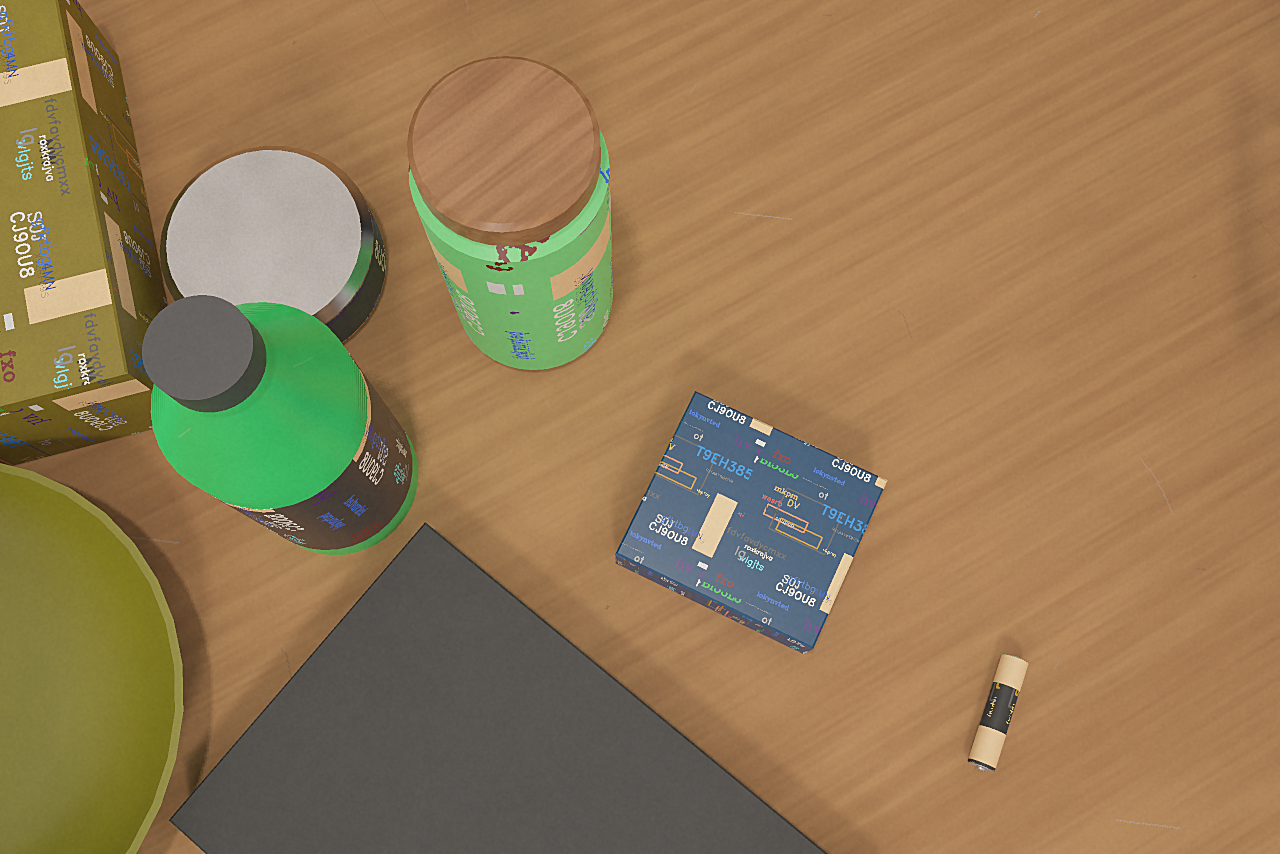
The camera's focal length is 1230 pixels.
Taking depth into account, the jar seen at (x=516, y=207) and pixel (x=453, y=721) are 195 mm apart.
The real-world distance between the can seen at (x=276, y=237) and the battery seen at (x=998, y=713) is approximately 337 mm.
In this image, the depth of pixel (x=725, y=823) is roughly 445 mm.
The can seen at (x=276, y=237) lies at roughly 487 mm from the camera.
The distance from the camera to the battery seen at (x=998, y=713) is 469 mm.
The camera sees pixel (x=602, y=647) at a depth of 483 mm.
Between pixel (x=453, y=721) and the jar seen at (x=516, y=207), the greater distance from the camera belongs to pixel (x=453, y=721).
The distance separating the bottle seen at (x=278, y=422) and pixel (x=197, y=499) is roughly 158 mm.
